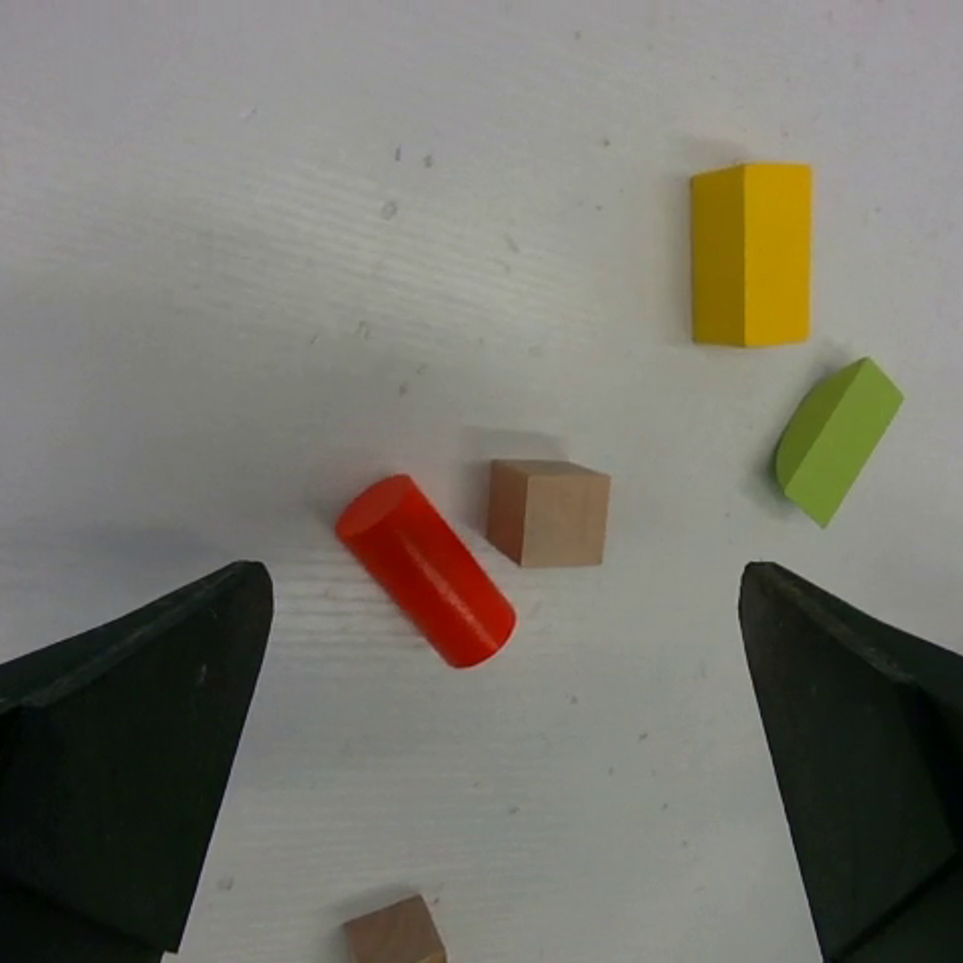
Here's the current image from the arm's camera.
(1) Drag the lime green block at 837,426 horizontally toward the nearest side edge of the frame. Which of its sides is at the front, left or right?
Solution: right
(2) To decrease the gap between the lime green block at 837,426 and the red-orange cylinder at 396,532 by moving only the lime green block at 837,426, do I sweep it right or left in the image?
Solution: left
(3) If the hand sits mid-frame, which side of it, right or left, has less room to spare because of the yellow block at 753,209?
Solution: right
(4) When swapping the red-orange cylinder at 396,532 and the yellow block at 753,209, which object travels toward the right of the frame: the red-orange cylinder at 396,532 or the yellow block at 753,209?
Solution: the red-orange cylinder
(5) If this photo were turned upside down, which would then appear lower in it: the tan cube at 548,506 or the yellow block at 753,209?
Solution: the yellow block
